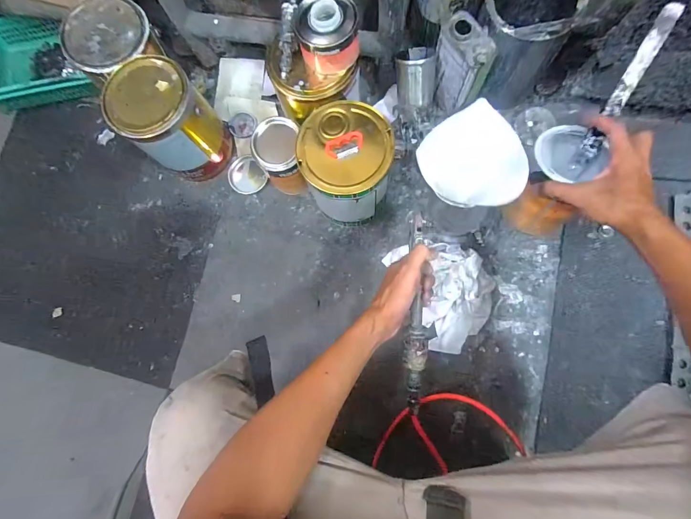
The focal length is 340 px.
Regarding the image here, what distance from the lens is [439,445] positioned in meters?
0.65

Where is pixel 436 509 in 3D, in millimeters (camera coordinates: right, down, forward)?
(87, 238, 323)

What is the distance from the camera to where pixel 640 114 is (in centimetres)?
70.1

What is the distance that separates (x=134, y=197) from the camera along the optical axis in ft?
2.57

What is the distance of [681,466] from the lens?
0.29 meters

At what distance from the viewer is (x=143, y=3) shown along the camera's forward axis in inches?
30.75

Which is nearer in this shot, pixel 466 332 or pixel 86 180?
pixel 466 332

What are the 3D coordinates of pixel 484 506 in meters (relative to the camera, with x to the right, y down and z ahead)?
(0.136, 0.241, 0.331)

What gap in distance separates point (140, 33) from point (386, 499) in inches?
32.36

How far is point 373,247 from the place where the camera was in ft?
2.38

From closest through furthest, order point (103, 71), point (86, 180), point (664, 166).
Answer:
point (103, 71) → point (664, 166) → point (86, 180)

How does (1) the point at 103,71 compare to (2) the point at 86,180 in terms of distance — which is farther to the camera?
(2) the point at 86,180

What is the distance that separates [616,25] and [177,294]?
37.43 inches

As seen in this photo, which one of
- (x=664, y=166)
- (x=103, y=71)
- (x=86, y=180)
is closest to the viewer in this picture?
(x=103, y=71)

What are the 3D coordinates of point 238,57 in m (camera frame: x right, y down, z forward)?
(-0.257, -0.487, 0.818)

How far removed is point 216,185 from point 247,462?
0.65 m

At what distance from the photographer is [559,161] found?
50.2 cm

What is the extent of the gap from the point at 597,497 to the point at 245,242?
67.4 centimetres

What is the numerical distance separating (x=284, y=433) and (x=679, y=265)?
1.360 feet

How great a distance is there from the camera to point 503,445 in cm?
62.2

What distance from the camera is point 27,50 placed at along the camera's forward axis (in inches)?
31.69

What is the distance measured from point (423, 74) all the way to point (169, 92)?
1.542ft

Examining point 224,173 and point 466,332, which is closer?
point 466,332
